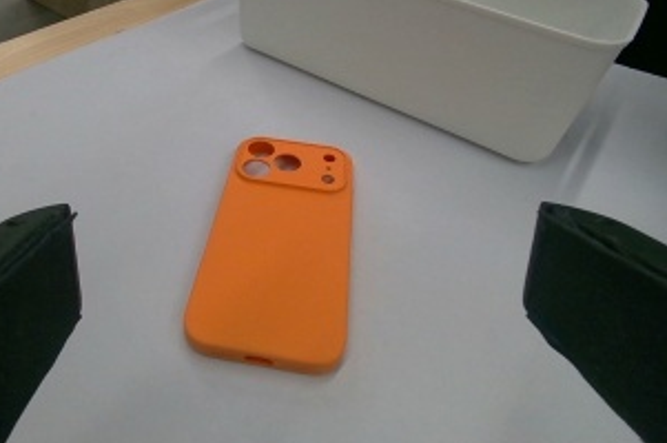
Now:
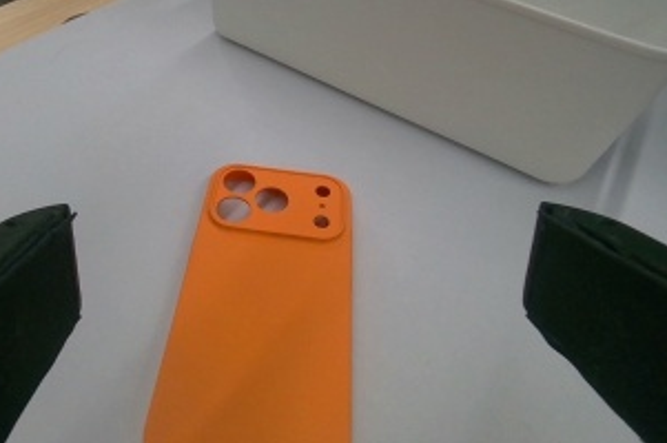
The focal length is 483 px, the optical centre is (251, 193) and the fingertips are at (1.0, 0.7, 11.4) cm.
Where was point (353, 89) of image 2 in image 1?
[358, 87]
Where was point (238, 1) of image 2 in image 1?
[262, 15]
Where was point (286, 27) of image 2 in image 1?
[303, 36]
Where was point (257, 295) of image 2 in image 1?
[274, 228]
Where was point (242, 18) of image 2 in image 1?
[266, 29]
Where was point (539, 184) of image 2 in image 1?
[514, 164]
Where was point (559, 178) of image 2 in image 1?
[529, 157]
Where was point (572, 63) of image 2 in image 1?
[530, 54]
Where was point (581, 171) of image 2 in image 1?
[547, 151]
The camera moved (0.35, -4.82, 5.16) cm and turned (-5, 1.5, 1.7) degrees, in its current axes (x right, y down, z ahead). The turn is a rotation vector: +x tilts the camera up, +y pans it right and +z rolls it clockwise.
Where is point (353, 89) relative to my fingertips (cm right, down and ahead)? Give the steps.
In image 1: (358, 87)
Lens distortion: small
With the camera's turn undone = (358, 87) rotated by (5, -1.5, -1.7) degrees = (343, 40)
Shift in y = 40 − 89 = -49 px
Pixels from centre = 40 − 193 = -153 px
Depth = (focal length × move down − pixels from centre × move ahead) ÷ shift = (483 × (-4.82) − (-153) × 5.16) ÷ (-49) = (-2328.06 − (-789.48)) ÷ (-49) = -1538.58 ÷ (-49) = 31.4 cm
Right of the camera = (x − centre x) × depth ÷ focal length = (353 − 251) × 31.4 ÷ 483 = 6.6 cm
Down from the camera = (y − centre y) × depth ÷ focal length = (89 − 193) × 31.4 ÷ 483 = -6.8 cm
From the fingertips = (right, down, depth) − fingertips = (6.6, -6.8, 31.4) − (1.0, 0.7, 11.4) = (5.6, -7.5, 20.0) cm
Would the fingertips close on that exact spot? no
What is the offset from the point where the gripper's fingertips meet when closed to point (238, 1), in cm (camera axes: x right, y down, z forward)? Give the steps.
In image 1: (262, 15)
Lens distortion: small
With the camera's turn undone = (262, 15) rotated by (5, -1.5, -1.7) degrees = (243, -35)
Shift in y = -35 − 1 = -36 px
Pixels from centre = -35 − 193 = -228 px
Depth = (focal length × move down − pixels from centre × move ahead) ÷ shift = (483 × (-4.82) − (-228) × 5.16) ÷ (-36) = (-2328.06 − (-1176.48)) ÷ (-36) = -1151.58 ÷ (-36) = 32.0 cm
Right of the camera = (x − centre x) × depth ÷ focal length = (238 − 251) × 32.0 ÷ 483 = -0.9 cm
Down from the camera = (y − centre y) × depth ÷ focal length = (1 − 193) × 32.0 ÷ 483 = -12.7 cm
From the fingertips = (right, down, depth) − fingertips = (-0.9, -12.7, 32.0) − (1.0, 0.7, 11.4) = (-1.9, -13.4, 20.6) cm
Would the fingertips close on that exact spot? no
